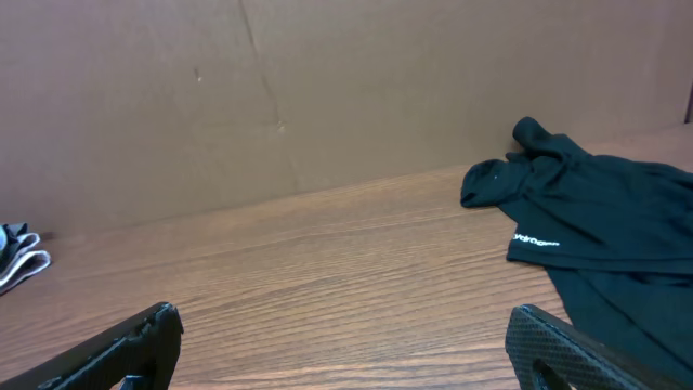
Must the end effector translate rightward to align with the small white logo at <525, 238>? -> yes
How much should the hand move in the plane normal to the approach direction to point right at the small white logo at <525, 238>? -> right 19.8cm, down 13.4cm
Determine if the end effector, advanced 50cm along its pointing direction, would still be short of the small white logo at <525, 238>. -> no
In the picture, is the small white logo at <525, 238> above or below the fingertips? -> above
